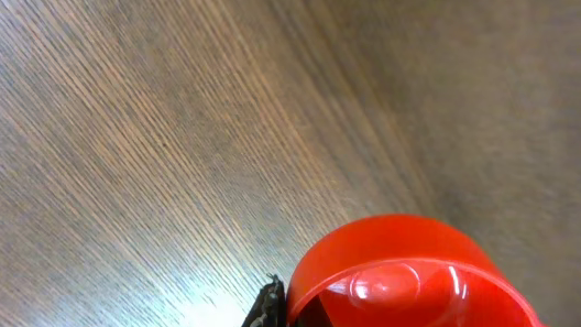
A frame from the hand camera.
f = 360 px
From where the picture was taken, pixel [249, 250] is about 16.6 cm away.
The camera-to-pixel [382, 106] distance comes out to 15.1 cm.
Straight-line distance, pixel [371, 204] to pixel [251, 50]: 8.6 cm.
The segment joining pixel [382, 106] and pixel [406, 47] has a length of 2.5 cm.
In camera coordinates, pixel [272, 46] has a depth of 14.0 cm.
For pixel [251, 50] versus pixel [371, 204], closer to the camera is pixel [251, 50].
